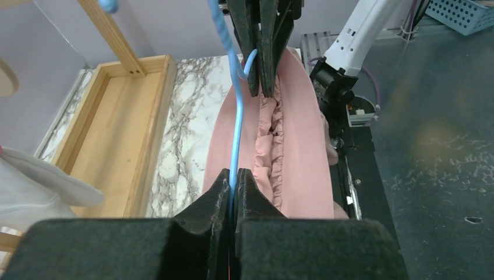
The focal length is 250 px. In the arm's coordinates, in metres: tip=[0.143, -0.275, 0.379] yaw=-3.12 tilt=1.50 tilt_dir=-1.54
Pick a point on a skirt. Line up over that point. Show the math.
Skirt: pixel (299, 146)
Where the gripper would land: (277, 273)
Gap right in the image ≈ 0.043 m
Gap up in the image ≈ 0.053 m
Image right, in the arm's axes = (cos(yaw), sin(yaw)) = (cos(-3.12), sin(-3.12)) = (-1.000, -0.022)
Image up, in the arm's axes = (-sin(yaw), cos(yaw)) = (0.022, -1.000)
Move = gap right × image right + gap up × image up = 0.043 × (-1.000, -0.022) + 0.053 × (0.022, -1.000) = (-0.042, -0.054) m
Goal = tip + move = (0.143, -0.275) + (-0.042, -0.054) = (0.101, -0.329) m
Length of the move = √((-0.042)² + (-0.054)²) = 0.068 m
Lined up before the move (within 0.02 m)? 0.068 ≥ 0.02, so no
